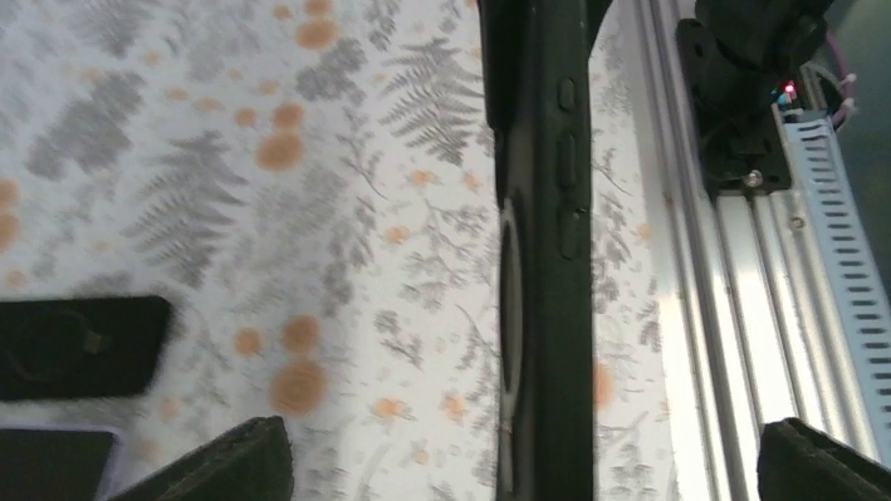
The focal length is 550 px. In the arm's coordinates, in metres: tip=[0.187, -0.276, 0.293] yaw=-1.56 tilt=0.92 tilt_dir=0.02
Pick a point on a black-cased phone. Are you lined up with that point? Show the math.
Black-cased phone: pixel (68, 348)
Where the gripper would land, going straight down: (527, 453)
Gap right in the picture ≈ -0.338 m
Gap up in the picture ≈ 0.109 m
Picture right, in the arm's axes = (cos(yaw), sin(yaw)) = (cos(-1.56), sin(-1.56)) = (0.011, -1.000)
Picture up, in the arm's axes = (-sin(yaw), cos(yaw)) = (1.000, 0.011)
Move = gap right * picture right + gap up * picture up = -0.338 * (0.011, -1.000) + 0.109 * (1.000, 0.011) = (0.105, 0.339) m
Goal = tip + move = (0.187, -0.276) + (0.105, 0.339) = (0.292, 0.063) m
Length of the move = sqrt(0.105^2 + 0.339^2) = 0.355 m
Lined up (within 0.02 m)? 0.355 >= 0.02, so no
